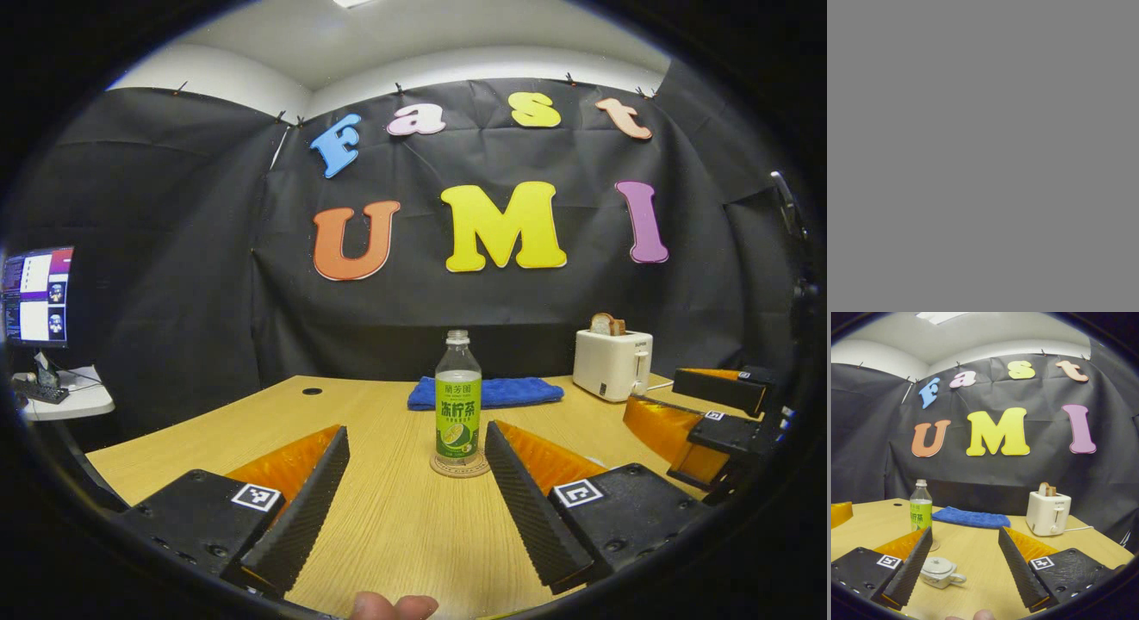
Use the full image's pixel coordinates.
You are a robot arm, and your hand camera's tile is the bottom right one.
### How far off is the bottle seen at (x=921, y=508) from whoever took this picture? In mm, please. A rough figure will do. Format: JSON
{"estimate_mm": 304}

### Seen from the camera, which is farther off, the spot at pixel (x=1001, y=473) or the spot at pixel (x=971, y=520)? Format: JSON
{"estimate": "spot at pixel (x=1001, y=473)"}

### Estimate the camera's range to the spot at pixel (x=1046, y=548). In mm, please. A rough figure will do. Format: JSON
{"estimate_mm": 85}

### Going by depth from the camera, is the spot at pixel (x=1015, y=438) the nearer one relative to the spot at pixel (x=922, y=441)? Format: JSON
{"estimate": true}

### How far back from the lens is the spot at pixel (x=859, y=491)? In mm, please. A rough figure will do. Format: JSON
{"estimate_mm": 664}

